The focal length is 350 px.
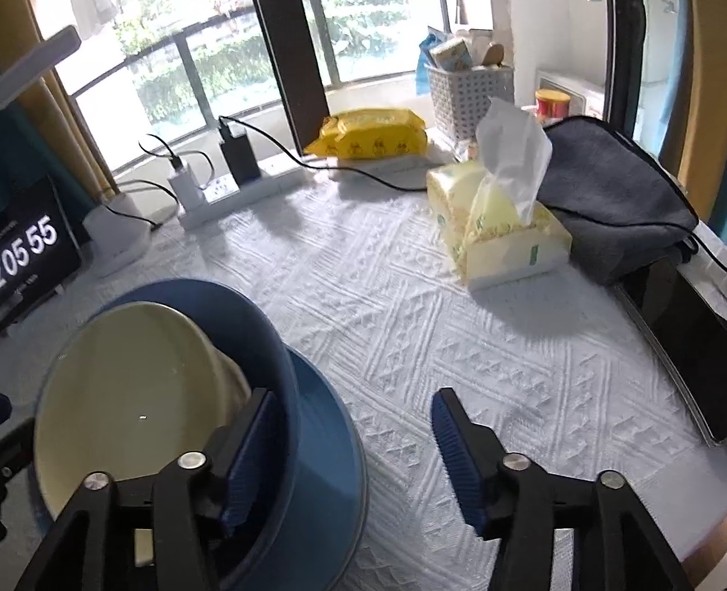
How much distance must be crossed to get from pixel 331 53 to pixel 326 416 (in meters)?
2.017

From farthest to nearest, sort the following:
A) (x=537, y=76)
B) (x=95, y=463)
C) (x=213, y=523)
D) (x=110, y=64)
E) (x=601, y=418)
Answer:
1. (x=537, y=76)
2. (x=110, y=64)
3. (x=601, y=418)
4. (x=95, y=463)
5. (x=213, y=523)

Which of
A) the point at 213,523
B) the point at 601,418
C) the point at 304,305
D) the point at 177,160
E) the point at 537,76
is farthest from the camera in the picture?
the point at 537,76

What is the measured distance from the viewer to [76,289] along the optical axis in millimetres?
386

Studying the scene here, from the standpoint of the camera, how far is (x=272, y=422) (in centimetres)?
10.7

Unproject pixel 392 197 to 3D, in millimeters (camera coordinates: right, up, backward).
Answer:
(33, 110, -378)

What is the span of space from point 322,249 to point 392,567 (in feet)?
0.916

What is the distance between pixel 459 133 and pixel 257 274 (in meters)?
0.312

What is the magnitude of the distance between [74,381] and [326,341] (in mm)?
180

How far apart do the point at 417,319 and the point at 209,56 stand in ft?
6.433

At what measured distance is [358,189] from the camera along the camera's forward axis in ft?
1.327

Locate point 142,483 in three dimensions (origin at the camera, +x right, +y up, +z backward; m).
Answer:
(-0.057, -0.048, -0.066)

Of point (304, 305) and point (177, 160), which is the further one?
point (177, 160)

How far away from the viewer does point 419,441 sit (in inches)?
7.64

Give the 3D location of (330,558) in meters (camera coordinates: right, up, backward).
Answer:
(-0.014, -0.124, -0.128)

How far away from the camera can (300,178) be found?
439 mm

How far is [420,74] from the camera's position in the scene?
1.405ft

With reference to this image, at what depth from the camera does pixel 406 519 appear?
162mm

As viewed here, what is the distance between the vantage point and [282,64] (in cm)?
45.8

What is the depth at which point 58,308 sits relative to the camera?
367 millimetres

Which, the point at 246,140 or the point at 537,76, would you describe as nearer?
the point at 246,140

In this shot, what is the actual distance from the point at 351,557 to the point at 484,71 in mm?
486

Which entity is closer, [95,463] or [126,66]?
[95,463]
